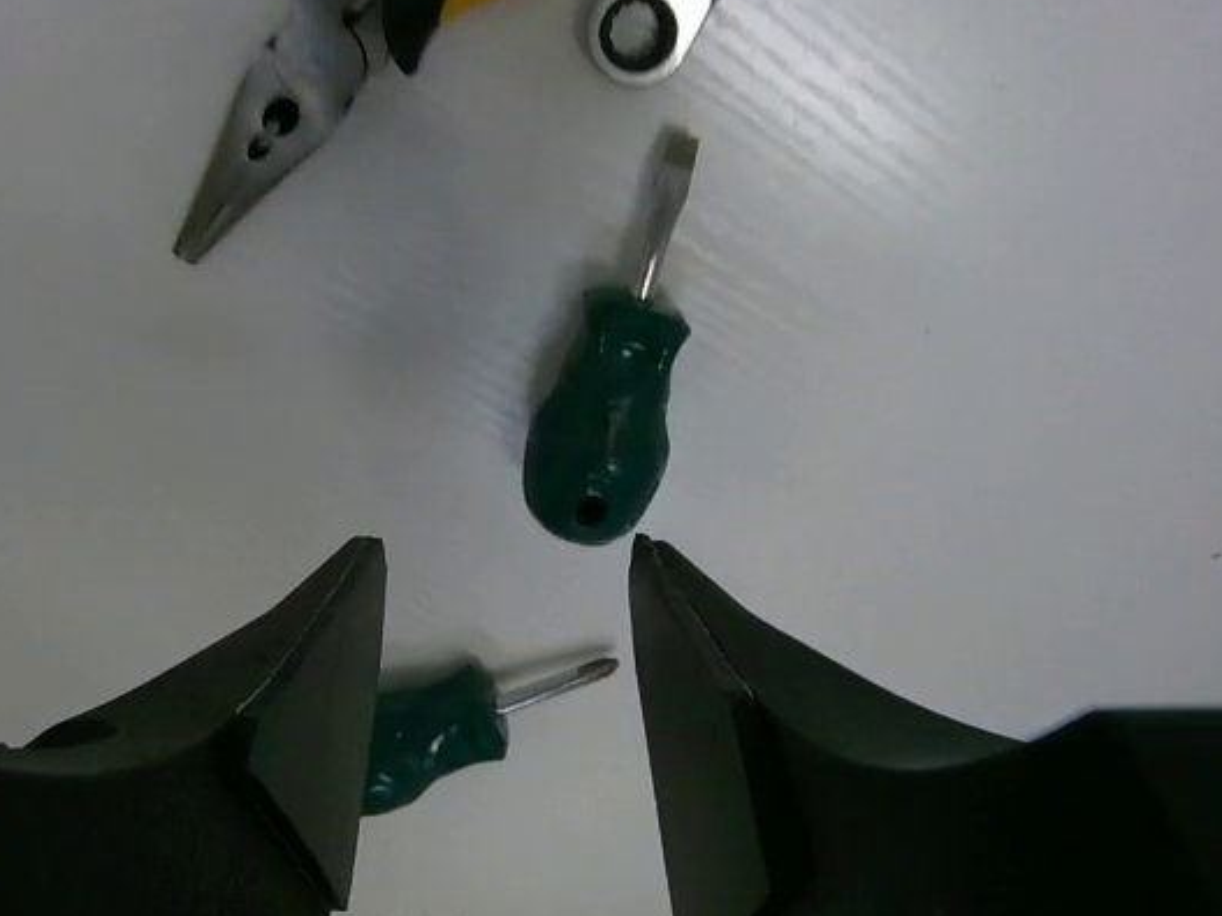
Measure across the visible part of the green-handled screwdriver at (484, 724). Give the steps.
Actual size ≈ 2.8 cm
Endpoints: (459, 671), (500, 759)
Size in pixels = √((500 − 459)² + (759 − 671)²) = 97 px
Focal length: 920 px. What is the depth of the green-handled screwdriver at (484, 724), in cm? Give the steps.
Distance = focal length × actual size / size in pixels = 920 × 2.8 / 97 = 26.6 cm
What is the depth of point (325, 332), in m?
0.226
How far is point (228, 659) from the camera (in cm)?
9.3
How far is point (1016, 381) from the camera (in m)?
0.226
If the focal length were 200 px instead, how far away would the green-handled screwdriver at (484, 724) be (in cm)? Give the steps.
Distance = focal length × actual size / size in pixels = 200 × 2.8 / 97 = 5.8 cm
